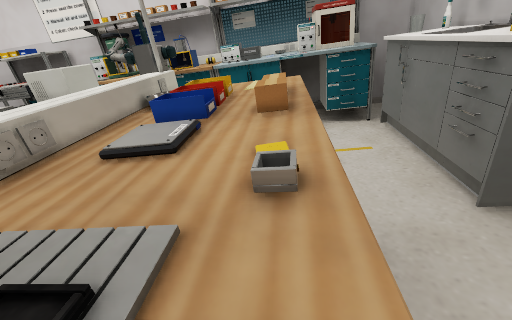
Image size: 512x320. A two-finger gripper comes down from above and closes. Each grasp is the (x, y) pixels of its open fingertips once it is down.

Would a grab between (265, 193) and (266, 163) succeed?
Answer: Yes

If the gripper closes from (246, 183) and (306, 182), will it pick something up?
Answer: Yes

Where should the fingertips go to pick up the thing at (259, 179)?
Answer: [[249, 177], [304, 174]]

